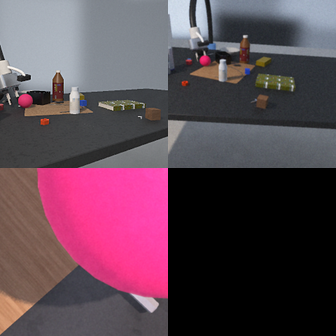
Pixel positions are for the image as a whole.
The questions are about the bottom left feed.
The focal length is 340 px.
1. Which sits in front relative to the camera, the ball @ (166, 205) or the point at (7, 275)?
Should be the ball @ (166, 205).
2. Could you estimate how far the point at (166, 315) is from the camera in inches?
Estimated at 5.2 in.
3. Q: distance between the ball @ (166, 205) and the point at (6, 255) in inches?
That's roughly 3.9 in.
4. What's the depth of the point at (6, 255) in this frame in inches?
I'd estimate 5.8 in.
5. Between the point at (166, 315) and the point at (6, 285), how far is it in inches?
Around 2.7 in.
